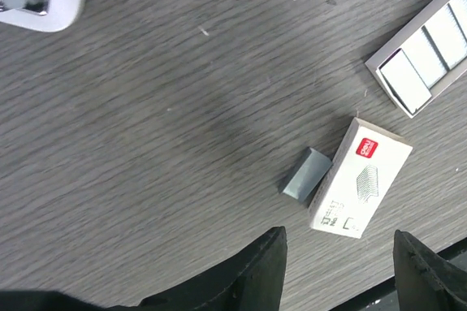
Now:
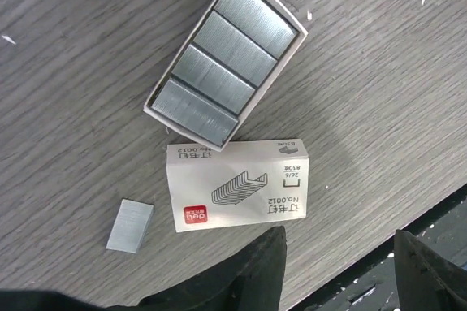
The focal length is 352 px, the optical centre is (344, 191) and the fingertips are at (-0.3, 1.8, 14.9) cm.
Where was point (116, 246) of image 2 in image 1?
[287, 189]
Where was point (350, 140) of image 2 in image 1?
out of view
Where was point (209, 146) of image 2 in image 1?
[404, 113]
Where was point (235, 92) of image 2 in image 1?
[434, 70]
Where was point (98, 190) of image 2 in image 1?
[295, 135]
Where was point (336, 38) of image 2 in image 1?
out of view
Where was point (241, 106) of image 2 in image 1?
[433, 83]
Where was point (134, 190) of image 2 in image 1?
[320, 141]
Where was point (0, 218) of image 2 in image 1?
[217, 145]
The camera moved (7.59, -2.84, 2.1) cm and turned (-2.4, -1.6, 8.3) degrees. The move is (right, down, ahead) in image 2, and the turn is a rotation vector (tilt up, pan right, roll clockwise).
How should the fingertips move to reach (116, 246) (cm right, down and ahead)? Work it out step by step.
Match in image 1: (287, 189)
Lens distortion: small
Without the rotation = (287, 189) rotated by (2.4, 1.6, -8.3) degrees = (296, 182)
Shift in x = 296 - 116 = 180 px
Pixels from centre = 296 - 344 = -48 px
Depth = (focal length * move right - pixels from centre * move ahead) / shift = (352 * 7.59 - (-48) * 2.1) / 180 = (2671.68 - (-100.8)) / 180 = 2772.48 / 180 = 15.4 cm
Right of the camera = (x - centre x) * depth / focal length = (116 - 344) * 15.4 / 352 = -10.0 cm
Down from the camera = (y - centre y) * depth / focal length = (246 - 191) * 15.4 / 352 = 2.4 cm
From the fingertips = (right, down, depth) - fingertips = (-10.0, 2.4, 15.4) - (-0.3, 1.8, 14.9) = (-9.7, 0.6, 0.5) cm
Between the fingers? no
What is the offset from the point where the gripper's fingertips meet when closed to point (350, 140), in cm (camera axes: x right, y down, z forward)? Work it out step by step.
Match in image 1: out of view, so can't triangulate
Depth: about 16.8 cm
Right of the camera = (x - centre x) * depth / focal length = (350 - 344) * 16.8 / 352 = 0.3 cm
Down from the camera = (y - centre y) * depth / focal length = (140 - 191) * 16.8 / 352 = -2.4 cm
From the fingertips = (right, down, depth) - fingertips = (0.3, -2.4, 16.8) - (-0.3, 1.8, 14.9) = (0.6, -4.2, 1.9) cm
Between the fingers? no
